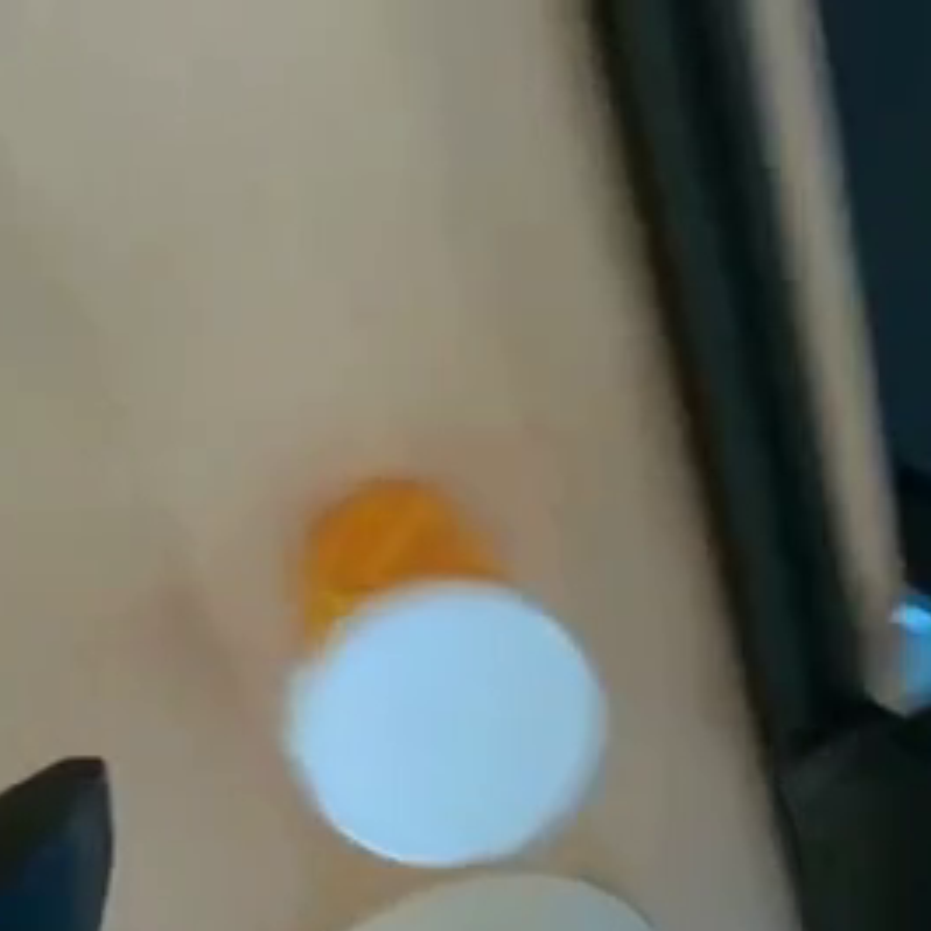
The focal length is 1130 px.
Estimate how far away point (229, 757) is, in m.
0.24
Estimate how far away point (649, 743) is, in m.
0.25
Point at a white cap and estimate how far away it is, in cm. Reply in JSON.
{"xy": [442, 712], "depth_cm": 16.5}
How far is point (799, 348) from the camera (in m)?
0.20
